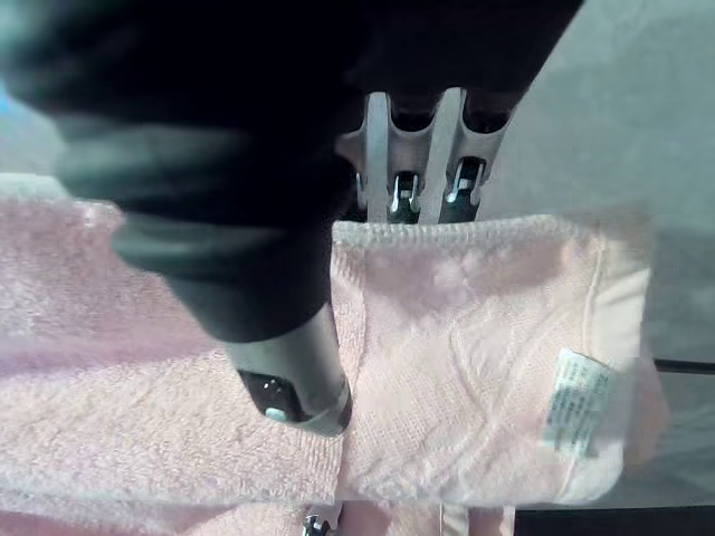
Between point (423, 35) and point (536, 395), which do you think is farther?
point (536, 395)

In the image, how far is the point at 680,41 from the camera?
0.134m

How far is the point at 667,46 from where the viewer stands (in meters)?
0.135

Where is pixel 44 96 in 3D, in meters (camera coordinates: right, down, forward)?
(-0.036, -0.021, 0.039)

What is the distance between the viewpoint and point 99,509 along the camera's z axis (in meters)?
0.127

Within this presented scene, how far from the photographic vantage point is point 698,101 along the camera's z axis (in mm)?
144

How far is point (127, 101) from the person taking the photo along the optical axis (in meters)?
0.038

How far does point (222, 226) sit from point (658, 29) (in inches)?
7.53

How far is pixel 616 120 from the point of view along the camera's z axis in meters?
0.147

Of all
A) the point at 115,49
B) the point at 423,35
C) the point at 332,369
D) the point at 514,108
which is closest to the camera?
the point at 115,49

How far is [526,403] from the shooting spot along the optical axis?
14.2 cm

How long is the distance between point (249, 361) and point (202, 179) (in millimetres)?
38

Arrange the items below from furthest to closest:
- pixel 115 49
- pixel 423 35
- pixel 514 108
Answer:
pixel 514 108, pixel 423 35, pixel 115 49

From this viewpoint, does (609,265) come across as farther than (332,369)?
Yes

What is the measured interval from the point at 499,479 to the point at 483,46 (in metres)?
0.158

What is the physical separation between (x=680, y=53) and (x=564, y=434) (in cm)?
16.9

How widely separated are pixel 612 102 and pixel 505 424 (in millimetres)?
147

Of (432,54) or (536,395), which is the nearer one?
(432,54)

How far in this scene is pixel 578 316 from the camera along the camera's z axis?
0.143 meters

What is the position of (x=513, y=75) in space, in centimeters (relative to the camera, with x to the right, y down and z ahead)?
(4.5, -5.6, 9.2)

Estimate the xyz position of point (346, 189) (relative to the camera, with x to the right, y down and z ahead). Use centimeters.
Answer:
(0.0, -1.7, 6.4)

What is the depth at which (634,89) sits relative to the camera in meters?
0.142

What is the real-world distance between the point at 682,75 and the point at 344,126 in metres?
0.174
